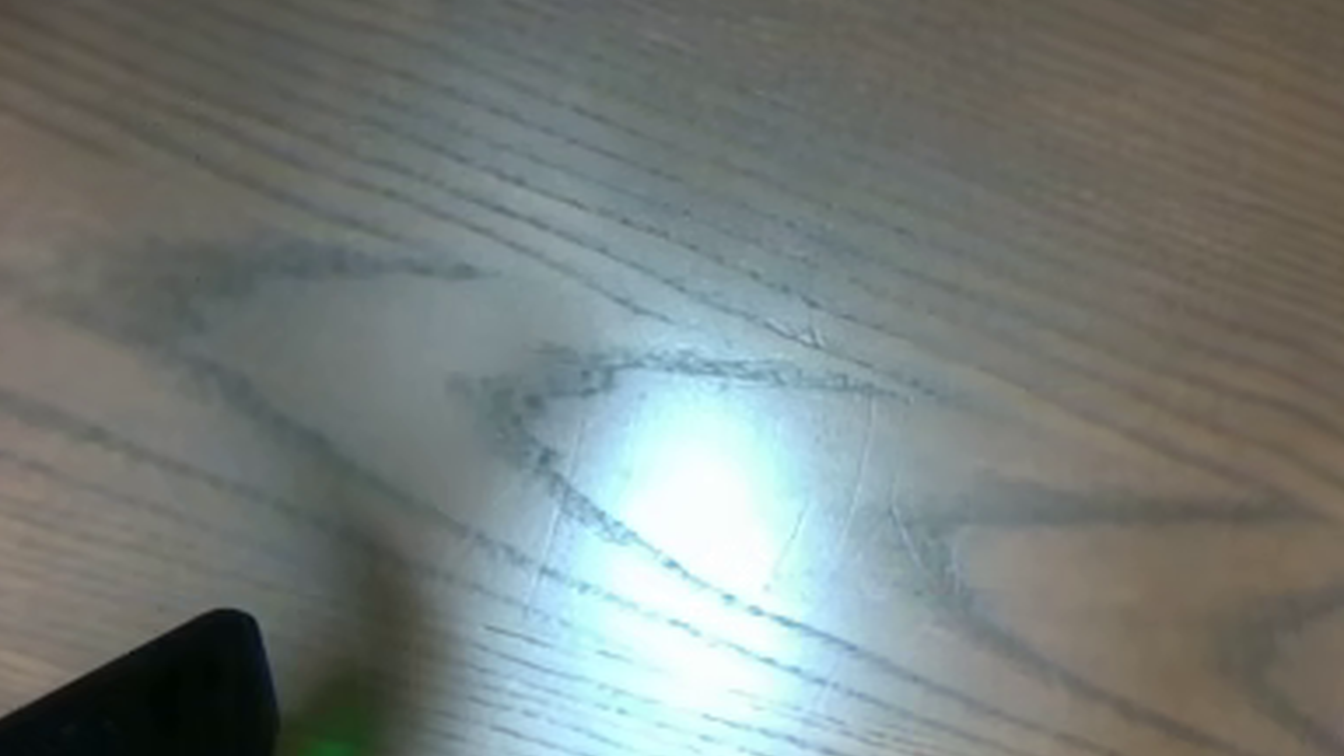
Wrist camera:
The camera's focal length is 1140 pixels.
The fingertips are 18 cm off the tabletop.
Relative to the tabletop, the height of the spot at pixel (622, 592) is 0 cm.
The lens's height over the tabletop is 26 cm.
